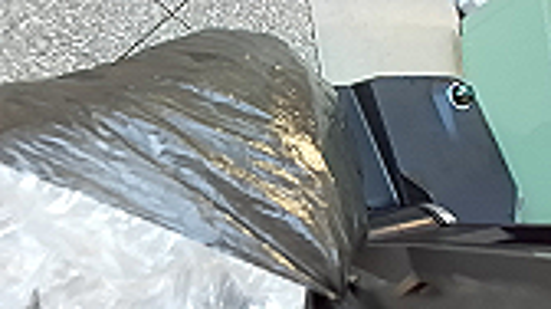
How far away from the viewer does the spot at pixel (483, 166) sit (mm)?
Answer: Roughly 563 mm from the viewpoint.
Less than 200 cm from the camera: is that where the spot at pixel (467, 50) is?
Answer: Yes.
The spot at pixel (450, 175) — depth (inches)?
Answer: 21.1 in from the camera.
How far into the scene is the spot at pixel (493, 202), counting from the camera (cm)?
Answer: I'd estimate 53.9 cm.
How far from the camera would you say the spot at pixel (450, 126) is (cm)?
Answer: Approximately 57.4 cm.
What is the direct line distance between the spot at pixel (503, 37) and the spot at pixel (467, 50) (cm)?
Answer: 13.7 cm or so.
